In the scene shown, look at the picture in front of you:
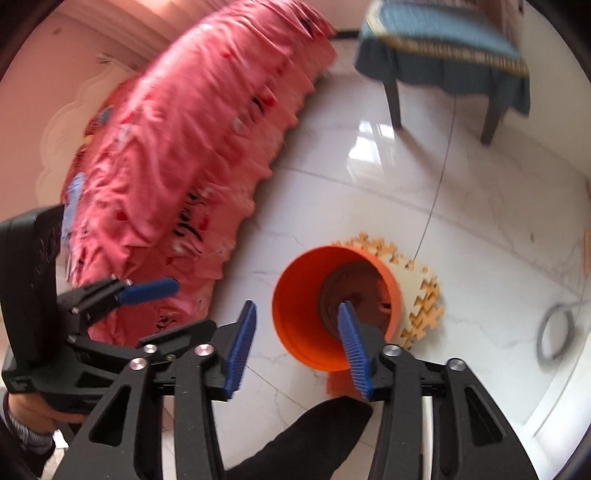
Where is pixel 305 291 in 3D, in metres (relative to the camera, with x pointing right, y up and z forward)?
(0.021, -0.091, 0.484)

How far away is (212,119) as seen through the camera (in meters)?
0.488

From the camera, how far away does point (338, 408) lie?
451 millimetres

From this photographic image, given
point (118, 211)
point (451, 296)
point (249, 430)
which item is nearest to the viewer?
point (118, 211)

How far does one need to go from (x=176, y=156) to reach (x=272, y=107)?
13.87 inches

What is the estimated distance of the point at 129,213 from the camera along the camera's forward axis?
41.5cm

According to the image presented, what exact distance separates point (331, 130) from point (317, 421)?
861 millimetres

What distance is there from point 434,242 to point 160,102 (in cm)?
79.4

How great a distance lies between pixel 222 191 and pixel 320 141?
1.266ft

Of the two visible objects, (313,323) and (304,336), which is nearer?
(304,336)

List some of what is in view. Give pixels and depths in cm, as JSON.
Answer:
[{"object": "bin", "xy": [295, 325], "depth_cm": 41.3}, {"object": "beige foam puzzle mat", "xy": [424, 306], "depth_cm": 46.9}]

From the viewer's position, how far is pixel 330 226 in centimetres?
67.2

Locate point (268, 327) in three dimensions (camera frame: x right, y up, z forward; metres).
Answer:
(-0.085, -0.248, 0.699)

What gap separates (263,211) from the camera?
791 mm

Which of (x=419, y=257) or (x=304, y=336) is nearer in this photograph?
(x=304, y=336)

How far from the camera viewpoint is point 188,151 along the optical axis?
468 millimetres

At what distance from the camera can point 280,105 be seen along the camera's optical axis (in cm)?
65.8

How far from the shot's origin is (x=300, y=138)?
78.3 cm
